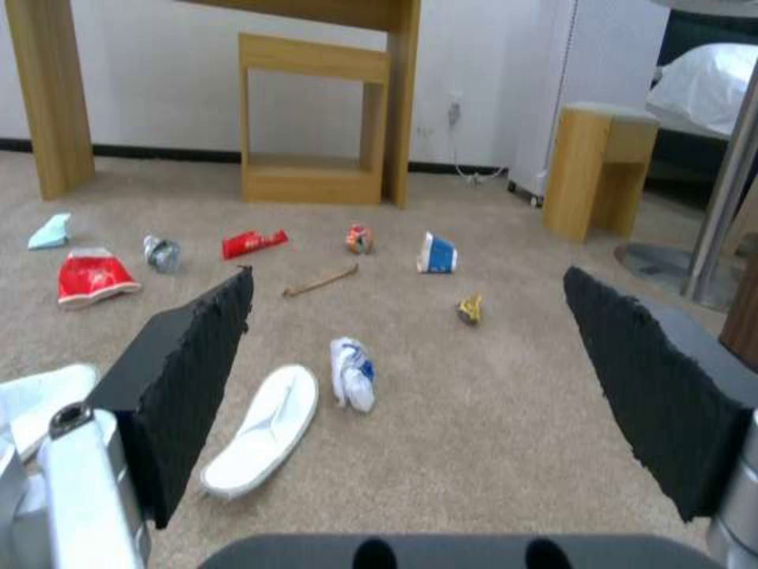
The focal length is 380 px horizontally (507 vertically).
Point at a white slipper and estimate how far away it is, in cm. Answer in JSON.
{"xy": [283, 408], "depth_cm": 62.4}
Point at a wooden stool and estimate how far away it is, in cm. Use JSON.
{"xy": [604, 143], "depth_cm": 145.7}
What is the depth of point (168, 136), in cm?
193.3
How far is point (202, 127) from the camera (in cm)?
196.6
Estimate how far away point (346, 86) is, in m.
2.090
